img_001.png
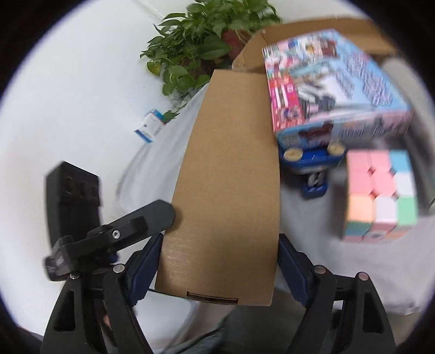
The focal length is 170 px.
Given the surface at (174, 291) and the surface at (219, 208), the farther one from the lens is the surface at (219, 208).
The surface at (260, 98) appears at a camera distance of 5.9 inches.
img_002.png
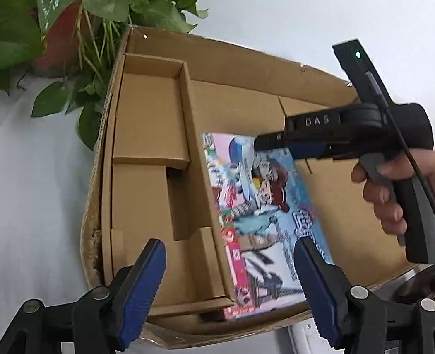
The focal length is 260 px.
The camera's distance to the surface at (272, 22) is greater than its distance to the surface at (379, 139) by 10.5 inches.
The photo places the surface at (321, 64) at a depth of 20.8 inches.
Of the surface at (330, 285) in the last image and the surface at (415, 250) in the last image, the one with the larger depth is the surface at (415, 250) in the last image.
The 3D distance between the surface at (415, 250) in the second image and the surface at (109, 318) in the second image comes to 8.8 inches.
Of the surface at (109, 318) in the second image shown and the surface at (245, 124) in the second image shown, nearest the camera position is the surface at (109, 318) in the second image shown.
